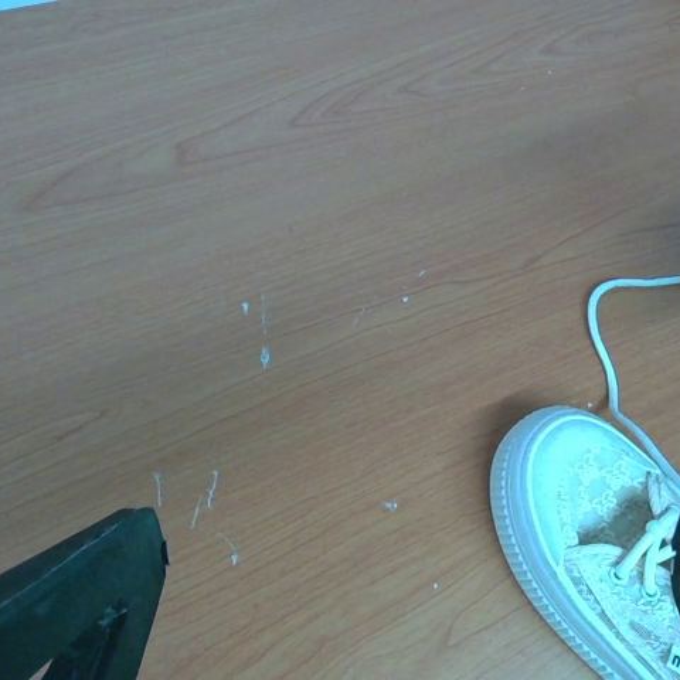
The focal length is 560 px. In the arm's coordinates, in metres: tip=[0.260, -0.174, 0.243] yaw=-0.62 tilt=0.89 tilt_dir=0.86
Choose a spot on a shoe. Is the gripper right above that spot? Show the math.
Shoe: pixel (584, 506)
Going straight down, the gripper lands at: (371, 588)
Error right in the picture ≈ 0.108 m
Error up in the picture ≈ 0.038 m
Picture right, in the arm's axes = (cos(yaw), sin(yaw)) = (cos(-0.62), sin(-0.62)) = (0.814, -0.581)
Picture up, in the arm's axes = (-sin(yaw), cos(yaw)) = (0.581, 0.814)
Move = error right × picture right + error up × picture up = 0.108 × (0.814, -0.581) + 0.038 × (0.581, 0.814) = (0.110, -0.032) m
Goal = tip + move = (0.260, -0.174) + (0.110, -0.032) = (0.370, -0.206) m
Distance to move = √(0.110² + (-0.032)²) = 0.115 m
Lined up (within 0.02 m)? 0.115 ≥ 0.02, so no
